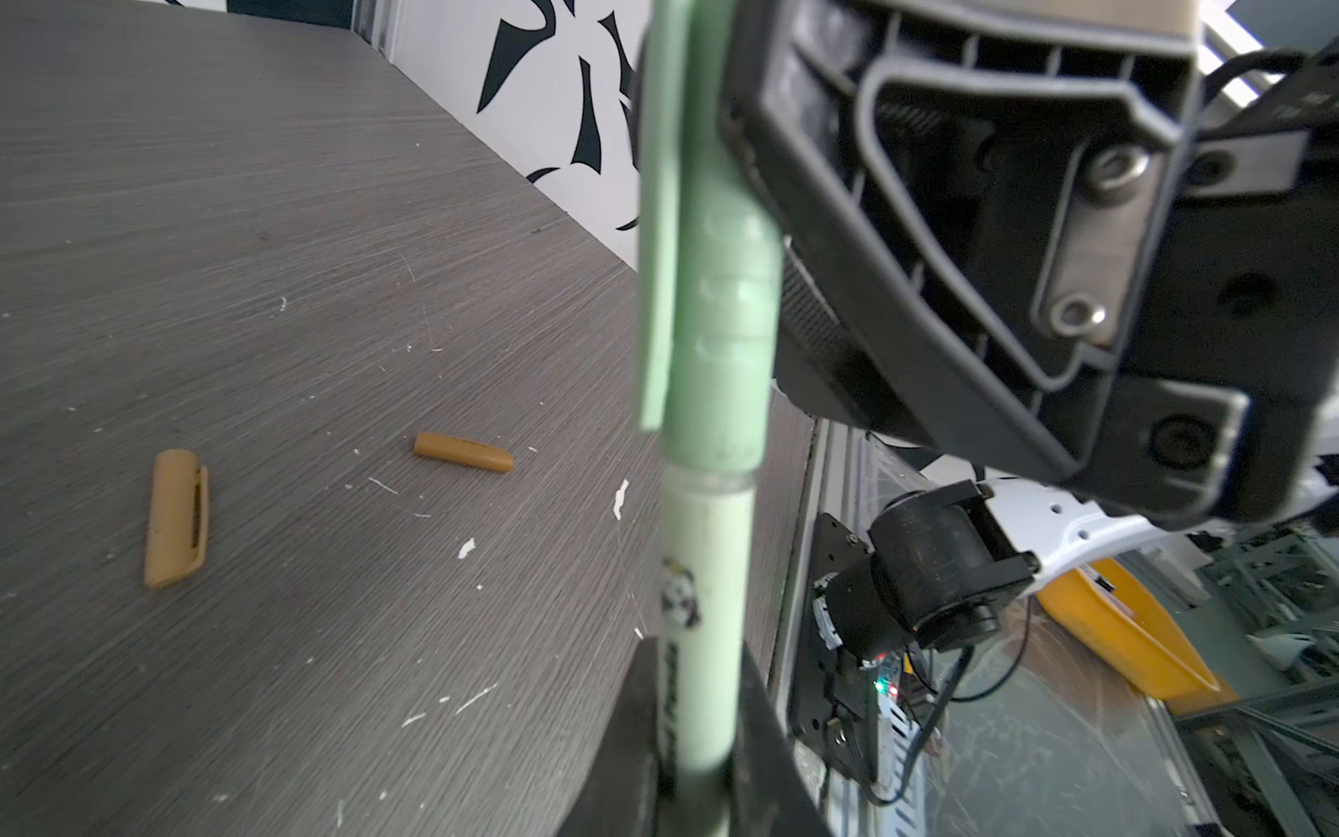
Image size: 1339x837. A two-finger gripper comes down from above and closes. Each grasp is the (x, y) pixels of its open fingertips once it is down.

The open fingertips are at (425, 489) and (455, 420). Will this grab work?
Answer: Yes

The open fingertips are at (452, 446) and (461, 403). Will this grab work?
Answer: No

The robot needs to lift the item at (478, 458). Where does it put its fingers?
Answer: [[460, 481], [469, 435]]

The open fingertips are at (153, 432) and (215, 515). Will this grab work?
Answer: No

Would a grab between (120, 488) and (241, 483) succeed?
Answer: Yes

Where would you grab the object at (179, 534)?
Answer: [[68, 549], [270, 528]]

